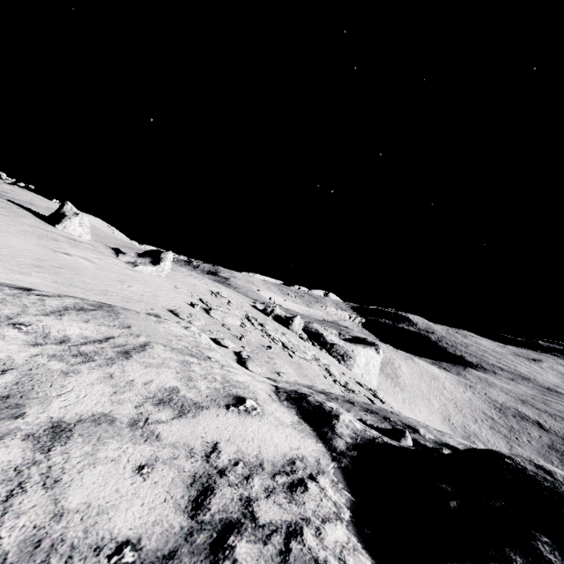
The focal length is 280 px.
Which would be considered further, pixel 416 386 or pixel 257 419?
pixel 416 386

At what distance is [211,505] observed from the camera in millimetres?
3975

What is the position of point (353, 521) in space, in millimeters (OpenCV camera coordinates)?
(1178, 3924, 4625)

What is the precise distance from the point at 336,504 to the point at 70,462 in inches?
162

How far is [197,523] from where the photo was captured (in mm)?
3699

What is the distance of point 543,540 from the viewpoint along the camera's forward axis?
14.6ft

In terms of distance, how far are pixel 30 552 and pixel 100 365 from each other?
3805 mm

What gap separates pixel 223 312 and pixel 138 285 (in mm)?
6558

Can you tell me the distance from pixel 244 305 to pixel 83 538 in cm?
3395

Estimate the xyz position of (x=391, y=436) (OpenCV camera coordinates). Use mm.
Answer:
(3608, 5086, 9273)

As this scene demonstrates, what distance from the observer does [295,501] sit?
14.6 ft

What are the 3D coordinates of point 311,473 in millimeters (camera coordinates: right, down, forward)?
(552, 3584, 5273)

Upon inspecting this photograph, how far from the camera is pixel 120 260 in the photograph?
2172 centimetres

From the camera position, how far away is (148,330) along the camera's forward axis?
9008 millimetres

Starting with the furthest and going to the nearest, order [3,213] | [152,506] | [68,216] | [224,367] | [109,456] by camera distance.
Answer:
[68,216] > [3,213] > [224,367] > [109,456] > [152,506]

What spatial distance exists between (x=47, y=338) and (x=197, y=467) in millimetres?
4912

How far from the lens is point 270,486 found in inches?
181

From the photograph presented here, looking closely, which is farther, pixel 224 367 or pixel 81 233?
pixel 81 233

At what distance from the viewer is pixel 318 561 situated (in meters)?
3.62

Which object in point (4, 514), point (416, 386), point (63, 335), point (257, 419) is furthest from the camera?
point (416, 386)

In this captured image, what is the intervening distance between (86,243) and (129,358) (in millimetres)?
18404

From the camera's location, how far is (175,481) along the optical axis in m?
4.18

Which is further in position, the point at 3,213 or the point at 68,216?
the point at 68,216
